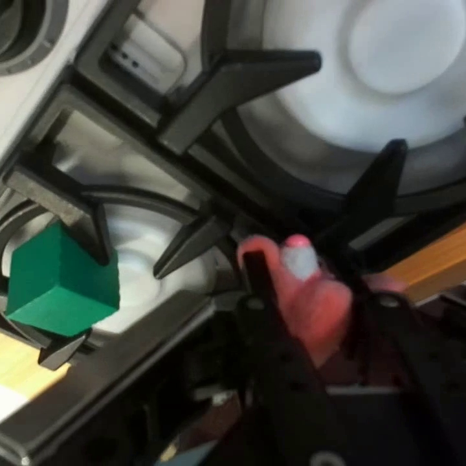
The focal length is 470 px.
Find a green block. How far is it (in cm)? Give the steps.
Location: (63, 296)
Edges: (11, 264), (119, 296)
Size in the image = sqrt((119 - 11)^2 + (296 - 264)^2) = 113 px
Real size ≈ 4.4 cm
Depth = focal length * real size / size in the image = 470 * 4.4 / 113 = 18.3 cm
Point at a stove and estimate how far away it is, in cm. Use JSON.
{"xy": [339, 122], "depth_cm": 14.7}
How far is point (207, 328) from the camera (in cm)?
11.4
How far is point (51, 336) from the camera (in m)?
0.229
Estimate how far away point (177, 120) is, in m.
0.142
